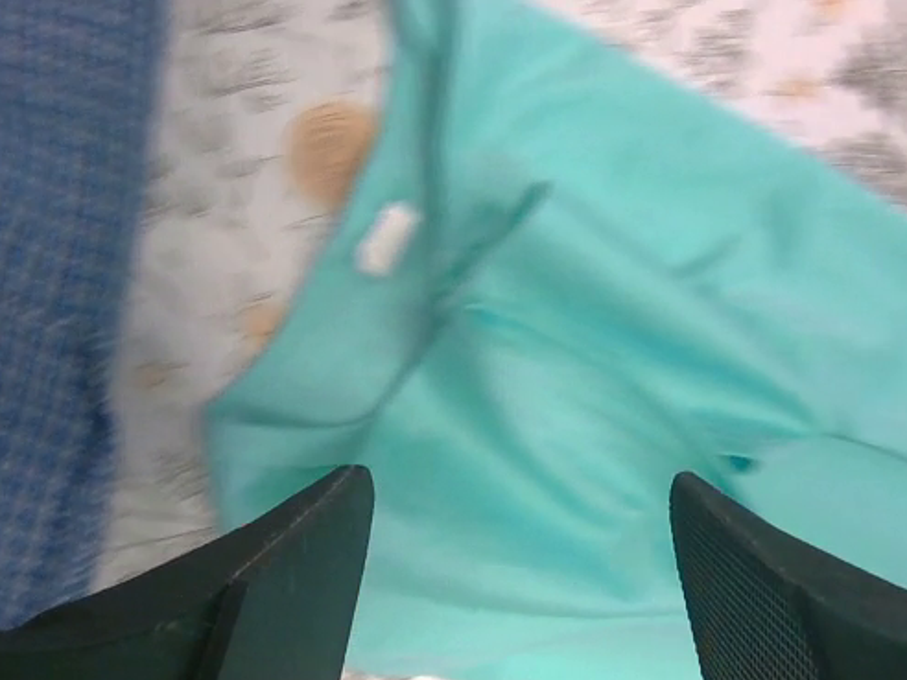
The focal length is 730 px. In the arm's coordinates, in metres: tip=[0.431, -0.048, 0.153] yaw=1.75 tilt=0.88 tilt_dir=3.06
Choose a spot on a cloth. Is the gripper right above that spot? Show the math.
Cloth: pixel (636, 293)
Where the gripper would land: (419, 431)
Error right in the image ≈ 0.083 m
Error up in the image ≈ 0.053 m
Image right, in the arm's axes = (cos(yaw), sin(yaw)) = (cos(1.75), sin(1.75)) = (-0.178, 0.984)
Image up, in the arm's axes = (-sin(yaw), cos(yaw)) = (-0.984, -0.178)
Move = error right × image right + error up × image up = 0.083 × (-0.178, 0.984) + 0.053 × (-0.984, -0.178) = (-0.067, 0.072) m
New position = tip + move = (0.431, -0.048) + (-0.067, 0.072) = (0.364, 0.024) m
Length of the move = √((-0.067)² + 0.072²) = 0.098 m
Lined up (within 0.02 m)? 0.098 ≥ 0.02, so no
